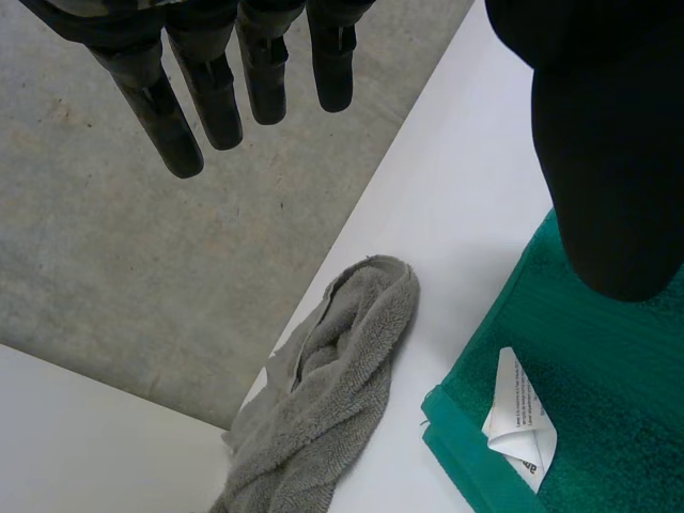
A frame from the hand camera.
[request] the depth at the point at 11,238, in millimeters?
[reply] It's about 559 millimeters away.
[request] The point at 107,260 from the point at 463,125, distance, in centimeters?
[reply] It's about 50.6 centimeters.
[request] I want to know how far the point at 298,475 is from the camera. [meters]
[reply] Estimated at 0.309 meters.
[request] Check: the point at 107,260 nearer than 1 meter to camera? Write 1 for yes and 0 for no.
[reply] 1
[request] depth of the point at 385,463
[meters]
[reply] I'd say 0.272 meters.
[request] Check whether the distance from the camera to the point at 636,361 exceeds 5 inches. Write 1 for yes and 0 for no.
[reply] 1
